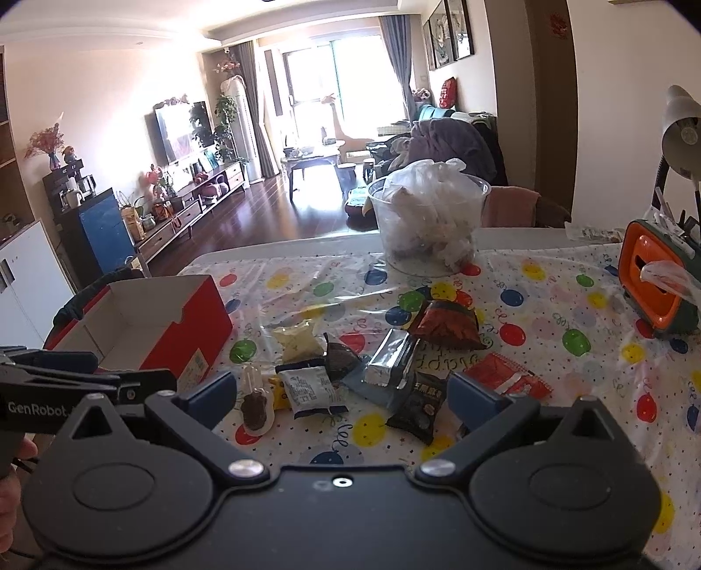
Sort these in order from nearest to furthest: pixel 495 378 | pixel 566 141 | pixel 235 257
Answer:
pixel 495 378 < pixel 235 257 < pixel 566 141

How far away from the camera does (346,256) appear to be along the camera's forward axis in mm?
683

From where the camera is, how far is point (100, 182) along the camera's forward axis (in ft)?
6.955

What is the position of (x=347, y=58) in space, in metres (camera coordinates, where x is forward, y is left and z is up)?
(3.748, -0.052, 3.440)

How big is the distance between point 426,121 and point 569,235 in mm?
1603

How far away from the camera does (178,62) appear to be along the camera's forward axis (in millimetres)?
2909

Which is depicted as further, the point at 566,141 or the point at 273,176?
the point at 273,176

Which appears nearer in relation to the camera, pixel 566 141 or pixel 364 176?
pixel 566 141

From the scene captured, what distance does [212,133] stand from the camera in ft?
12.648

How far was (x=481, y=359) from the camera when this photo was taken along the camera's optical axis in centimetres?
39.9

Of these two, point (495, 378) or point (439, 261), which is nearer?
point (495, 378)

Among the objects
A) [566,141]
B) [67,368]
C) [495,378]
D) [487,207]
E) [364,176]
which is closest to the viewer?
[67,368]

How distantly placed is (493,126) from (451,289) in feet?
6.118

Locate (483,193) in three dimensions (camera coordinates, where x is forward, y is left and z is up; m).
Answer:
(0.511, -0.242, 0.185)

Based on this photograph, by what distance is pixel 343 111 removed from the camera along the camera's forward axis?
420.2cm

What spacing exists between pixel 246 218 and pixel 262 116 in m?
2.021

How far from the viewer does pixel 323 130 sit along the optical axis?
4106 millimetres

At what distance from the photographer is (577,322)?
16.25 inches

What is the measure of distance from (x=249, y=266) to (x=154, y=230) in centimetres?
243.2

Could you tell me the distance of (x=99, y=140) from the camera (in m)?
2.012

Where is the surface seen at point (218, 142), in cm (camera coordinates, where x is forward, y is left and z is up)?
(397.5, 176.4, 220.7)

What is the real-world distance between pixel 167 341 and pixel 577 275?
2.271 feet

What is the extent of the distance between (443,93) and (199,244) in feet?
9.420
